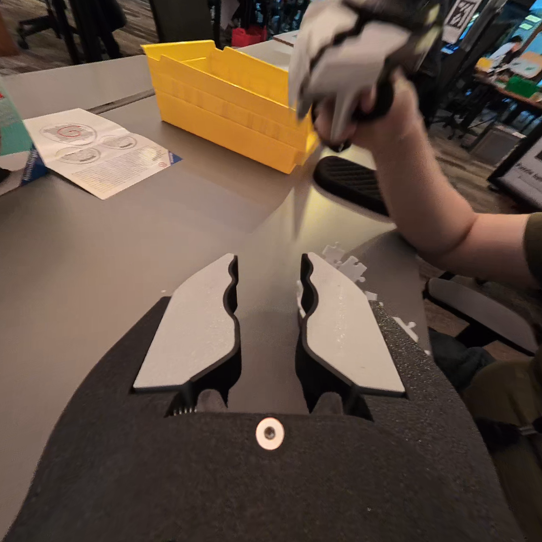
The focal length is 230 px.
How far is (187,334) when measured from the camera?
7.7cm

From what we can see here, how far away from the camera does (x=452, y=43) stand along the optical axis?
6.228 ft

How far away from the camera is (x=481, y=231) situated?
32.6cm

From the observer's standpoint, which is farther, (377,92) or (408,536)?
(377,92)

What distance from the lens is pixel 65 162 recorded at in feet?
0.993

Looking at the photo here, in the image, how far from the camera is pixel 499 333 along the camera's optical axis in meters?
0.459

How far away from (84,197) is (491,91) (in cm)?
516.5

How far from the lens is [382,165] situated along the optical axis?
294 mm

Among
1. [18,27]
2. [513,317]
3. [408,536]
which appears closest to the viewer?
[408,536]

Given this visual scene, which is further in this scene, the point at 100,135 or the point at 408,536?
the point at 100,135

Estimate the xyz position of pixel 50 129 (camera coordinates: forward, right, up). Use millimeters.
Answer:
(336, -317, 204)

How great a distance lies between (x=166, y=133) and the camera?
41.3 centimetres

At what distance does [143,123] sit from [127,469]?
1.710 ft

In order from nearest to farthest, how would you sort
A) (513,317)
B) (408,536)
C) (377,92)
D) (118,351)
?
(408,536), (118,351), (377,92), (513,317)

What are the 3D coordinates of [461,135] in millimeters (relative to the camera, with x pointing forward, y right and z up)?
(3772, 3120, 2215)

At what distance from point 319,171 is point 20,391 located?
1.510ft

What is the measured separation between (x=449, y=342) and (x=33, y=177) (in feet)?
2.238

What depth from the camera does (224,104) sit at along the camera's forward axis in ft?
1.207

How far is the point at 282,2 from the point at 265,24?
58.2cm

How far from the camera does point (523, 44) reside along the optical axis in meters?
3.482

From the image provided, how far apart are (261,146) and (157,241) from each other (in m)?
0.251

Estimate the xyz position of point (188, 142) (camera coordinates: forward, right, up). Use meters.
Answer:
(0.413, -0.146, 0.229)

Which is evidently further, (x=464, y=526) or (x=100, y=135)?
(x=100, y=135)
